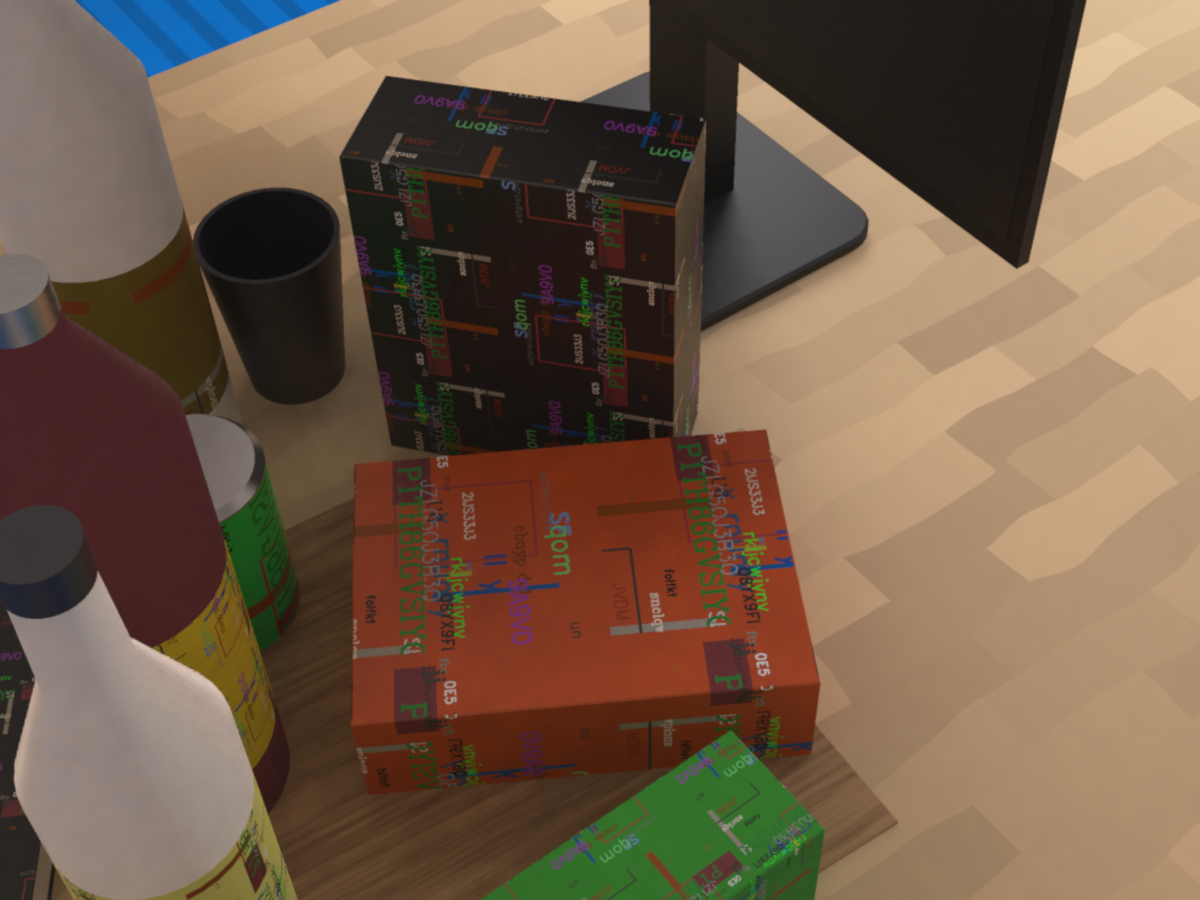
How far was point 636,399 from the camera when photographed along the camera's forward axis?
2.754 feet

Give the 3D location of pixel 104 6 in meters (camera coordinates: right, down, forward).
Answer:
(-0.697, -0.623, 2.321)

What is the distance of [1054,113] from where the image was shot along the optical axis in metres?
0.726

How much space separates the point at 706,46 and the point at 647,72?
187mm

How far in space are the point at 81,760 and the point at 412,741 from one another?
22.4 cm

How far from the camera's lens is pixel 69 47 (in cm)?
72.1

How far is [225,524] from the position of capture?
0.749 m

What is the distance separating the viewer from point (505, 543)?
31.14 inches

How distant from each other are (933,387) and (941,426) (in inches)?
1.19

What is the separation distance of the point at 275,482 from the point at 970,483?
14.87 inches

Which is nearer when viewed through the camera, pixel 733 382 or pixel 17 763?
pixel 17 763

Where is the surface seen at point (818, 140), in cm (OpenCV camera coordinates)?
(14.4, -20.5, 109.2)

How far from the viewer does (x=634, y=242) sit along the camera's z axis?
0.761 meters

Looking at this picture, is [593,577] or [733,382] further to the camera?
[733,382]

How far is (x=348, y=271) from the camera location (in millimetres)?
1018

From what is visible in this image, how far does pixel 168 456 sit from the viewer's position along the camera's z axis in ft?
1.964

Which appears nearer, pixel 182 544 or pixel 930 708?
pixel 182 544
